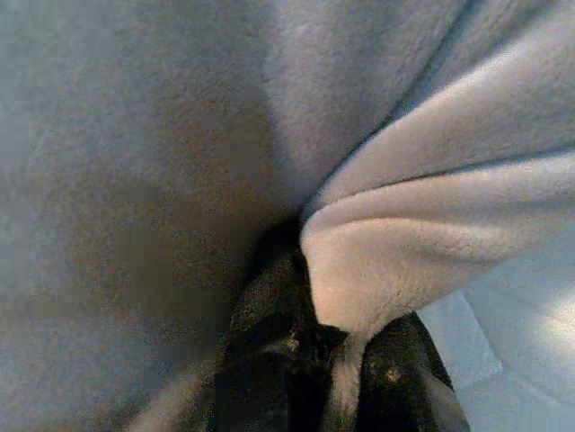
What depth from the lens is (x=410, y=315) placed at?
0.061m

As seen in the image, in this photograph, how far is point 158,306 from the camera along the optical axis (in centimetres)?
7.0

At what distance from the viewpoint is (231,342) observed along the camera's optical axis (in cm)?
6.0

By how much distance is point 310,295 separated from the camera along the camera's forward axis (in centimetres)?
6.2

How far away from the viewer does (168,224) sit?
64 millimetres

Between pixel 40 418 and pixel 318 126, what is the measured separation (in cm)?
7.0

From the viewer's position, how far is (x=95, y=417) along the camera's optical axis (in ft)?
0.229

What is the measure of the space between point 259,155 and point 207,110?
0.012m

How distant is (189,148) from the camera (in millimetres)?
59

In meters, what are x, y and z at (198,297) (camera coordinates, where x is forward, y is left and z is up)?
(0.074, 0.017, -0.016)

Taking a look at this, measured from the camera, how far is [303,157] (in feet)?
0.216

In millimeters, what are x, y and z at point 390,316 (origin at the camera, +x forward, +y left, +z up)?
(60, -17, -16)

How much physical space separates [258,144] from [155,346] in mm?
44

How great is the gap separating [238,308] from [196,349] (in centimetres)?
2.0

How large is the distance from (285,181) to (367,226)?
0.018 m

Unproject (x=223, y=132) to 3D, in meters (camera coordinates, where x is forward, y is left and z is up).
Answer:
(0.060, 0.010, 0.013)

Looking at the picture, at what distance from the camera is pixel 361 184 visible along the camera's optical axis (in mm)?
63
